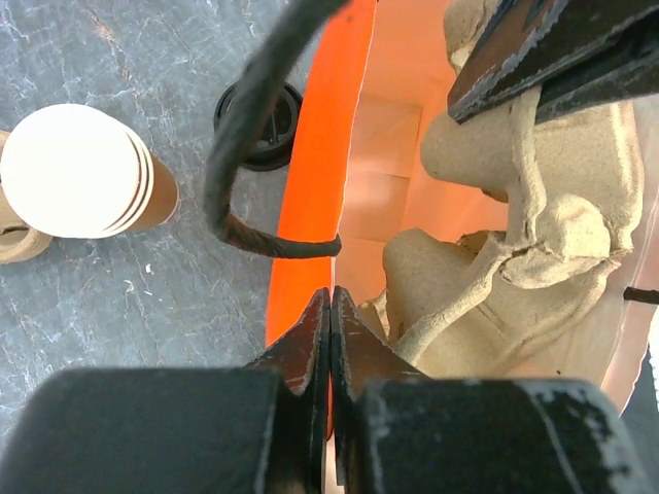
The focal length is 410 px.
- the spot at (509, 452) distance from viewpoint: 0.030 metres
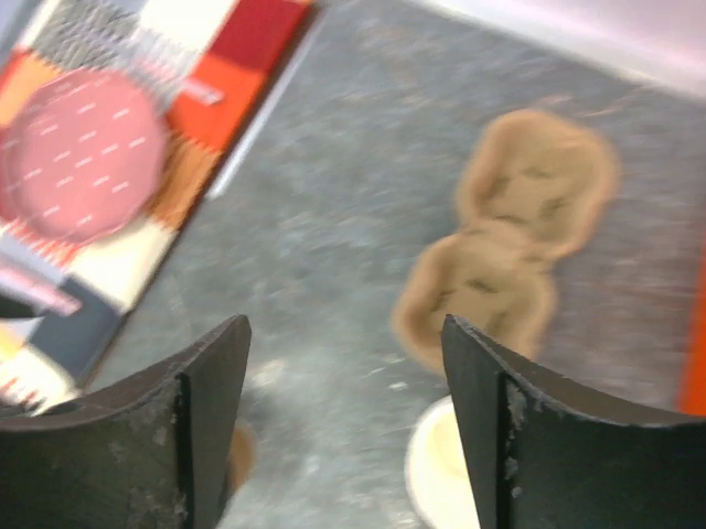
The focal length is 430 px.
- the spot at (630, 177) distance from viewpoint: 0.382 metres
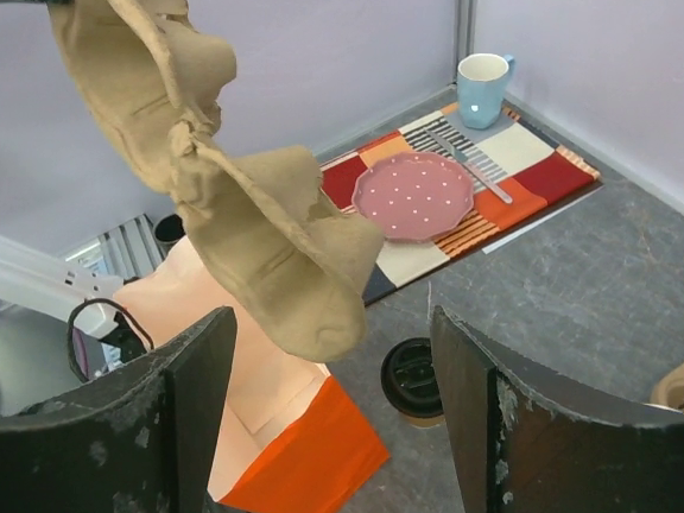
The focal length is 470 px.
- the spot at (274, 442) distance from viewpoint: 0.313 metres
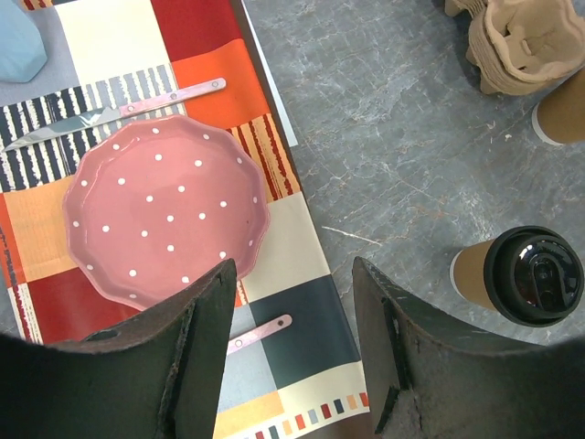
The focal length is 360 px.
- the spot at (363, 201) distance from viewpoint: 0.400 metres
